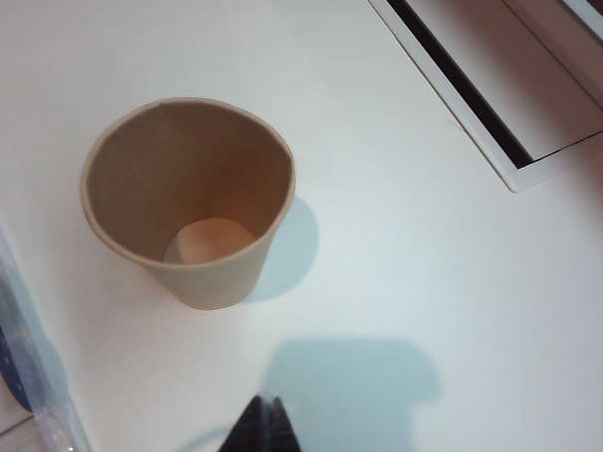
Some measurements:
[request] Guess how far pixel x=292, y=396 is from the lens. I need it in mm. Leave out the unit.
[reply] 224
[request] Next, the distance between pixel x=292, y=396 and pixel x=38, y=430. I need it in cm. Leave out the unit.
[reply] 11.7
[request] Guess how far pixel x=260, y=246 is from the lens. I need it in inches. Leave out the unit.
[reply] 6.5
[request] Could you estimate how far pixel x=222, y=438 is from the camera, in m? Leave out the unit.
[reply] 0.214
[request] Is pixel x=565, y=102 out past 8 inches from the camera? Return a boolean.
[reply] true
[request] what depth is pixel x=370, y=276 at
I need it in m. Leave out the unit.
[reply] 0.255
